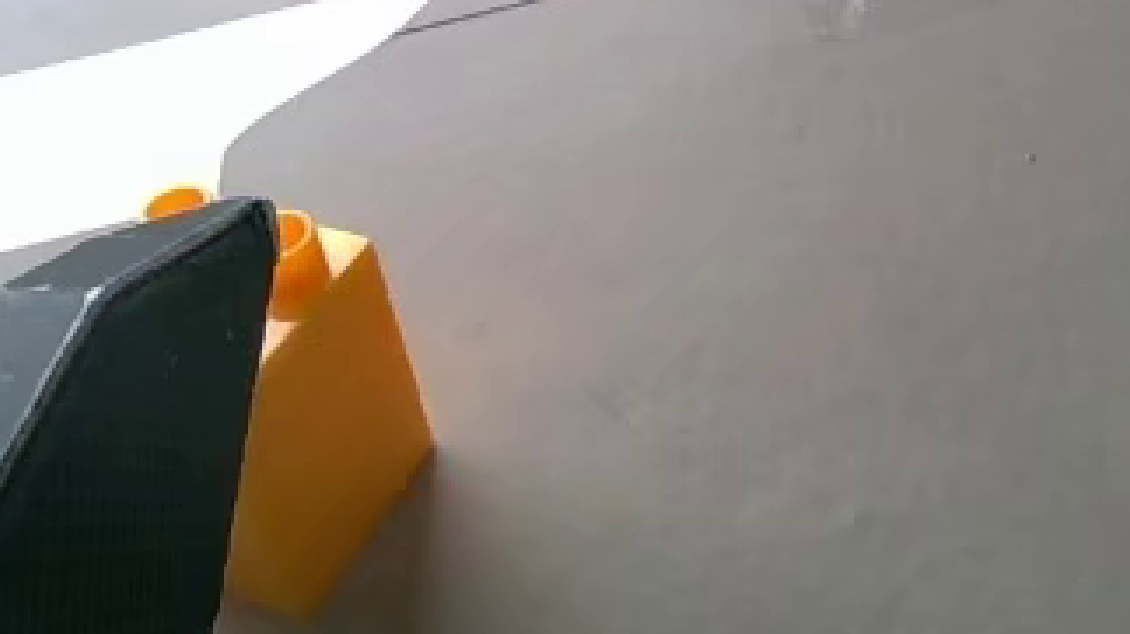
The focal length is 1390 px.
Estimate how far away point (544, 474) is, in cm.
17.4
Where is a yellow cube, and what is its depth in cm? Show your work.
Pixel: (327, 397)
Endpoints: (316, 609), (370, 238)
Size in pixels = √((370 - 316)² + (609 - 238)²) = 375 px
Actual size ≈ 4.5 cm
Depth = focal length · actual size / size in pixels = 1390 · 4.5 / 375 = 16.7 cm
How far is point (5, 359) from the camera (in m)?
0.07
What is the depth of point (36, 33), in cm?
30.1
